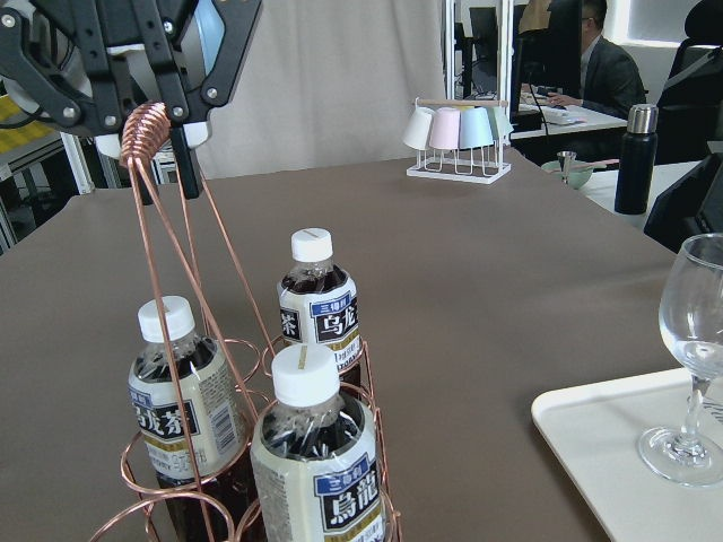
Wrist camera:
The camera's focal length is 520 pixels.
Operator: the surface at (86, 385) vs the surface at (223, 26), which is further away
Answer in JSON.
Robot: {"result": "surface at (86, 385)"}
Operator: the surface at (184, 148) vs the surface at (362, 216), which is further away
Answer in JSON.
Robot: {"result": "surface at (362, 216)"}
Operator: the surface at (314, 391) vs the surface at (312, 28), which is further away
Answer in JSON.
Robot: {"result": "surface at (312, 28)"}
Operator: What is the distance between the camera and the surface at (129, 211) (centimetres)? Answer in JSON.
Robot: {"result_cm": 126.1}
